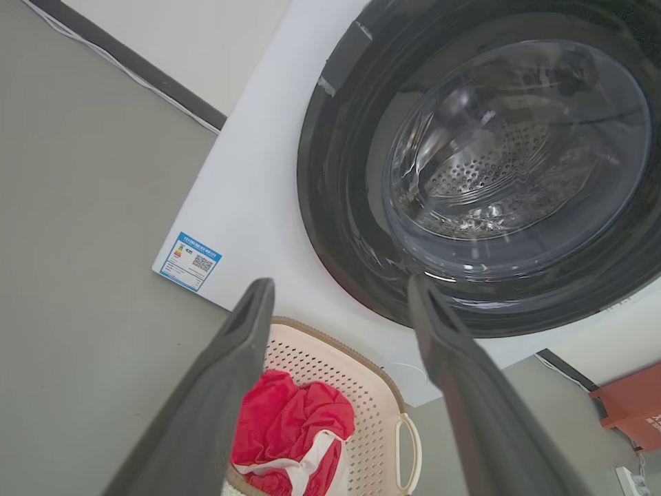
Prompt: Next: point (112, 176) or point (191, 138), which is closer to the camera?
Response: point (112, 176)

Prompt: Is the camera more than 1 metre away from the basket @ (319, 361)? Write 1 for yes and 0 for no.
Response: 0

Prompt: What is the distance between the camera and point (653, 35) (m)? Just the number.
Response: 0.304

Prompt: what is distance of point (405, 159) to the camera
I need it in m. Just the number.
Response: 0.451

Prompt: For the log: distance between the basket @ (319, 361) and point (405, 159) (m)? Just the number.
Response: 0.364

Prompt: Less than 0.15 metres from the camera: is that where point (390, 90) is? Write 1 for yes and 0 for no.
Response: 0

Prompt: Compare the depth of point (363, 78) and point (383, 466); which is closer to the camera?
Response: point (363, 78)

